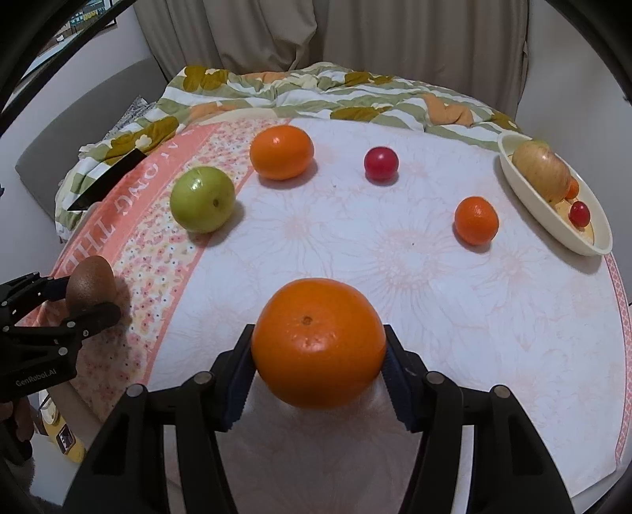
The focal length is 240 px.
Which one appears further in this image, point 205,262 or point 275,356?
point 205,262

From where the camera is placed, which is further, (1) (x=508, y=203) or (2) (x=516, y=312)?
(1) (x=508, y=203)

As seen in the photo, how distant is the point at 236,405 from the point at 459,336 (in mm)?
131

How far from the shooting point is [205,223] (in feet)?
0.539

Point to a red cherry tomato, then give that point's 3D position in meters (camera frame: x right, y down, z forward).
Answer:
[380, 163], at (0.054, -0.090, 0.187)

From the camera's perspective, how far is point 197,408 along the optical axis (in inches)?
2.32

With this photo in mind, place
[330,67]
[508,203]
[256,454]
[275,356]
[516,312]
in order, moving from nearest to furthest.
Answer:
[275,356]
[256,454]
[516,312]
[508,203]
[330,67]

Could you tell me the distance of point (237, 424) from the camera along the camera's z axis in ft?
0.372

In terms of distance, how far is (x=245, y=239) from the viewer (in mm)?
180

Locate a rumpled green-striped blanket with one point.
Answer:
(316, 91)

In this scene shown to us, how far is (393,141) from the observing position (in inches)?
9.37

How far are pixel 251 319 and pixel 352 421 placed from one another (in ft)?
0.284

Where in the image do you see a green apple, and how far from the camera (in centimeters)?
[201,199], 15.4 centimeters

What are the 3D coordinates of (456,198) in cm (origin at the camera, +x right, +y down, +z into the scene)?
(12.7, -6.5, 18.8)

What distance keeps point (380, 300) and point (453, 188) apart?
0.141 metres

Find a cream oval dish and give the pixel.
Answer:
[592,240]

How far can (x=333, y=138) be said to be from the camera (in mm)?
246

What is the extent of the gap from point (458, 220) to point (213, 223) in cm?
18.4

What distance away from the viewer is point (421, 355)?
12.7cm

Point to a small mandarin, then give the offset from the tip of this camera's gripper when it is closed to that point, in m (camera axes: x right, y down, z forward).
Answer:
(475, 220), offset (0.111, -0.072, 0.014)

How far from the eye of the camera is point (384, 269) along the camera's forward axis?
0.158m

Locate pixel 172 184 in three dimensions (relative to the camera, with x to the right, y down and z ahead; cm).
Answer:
(-16.8, -9.9, 23.4)
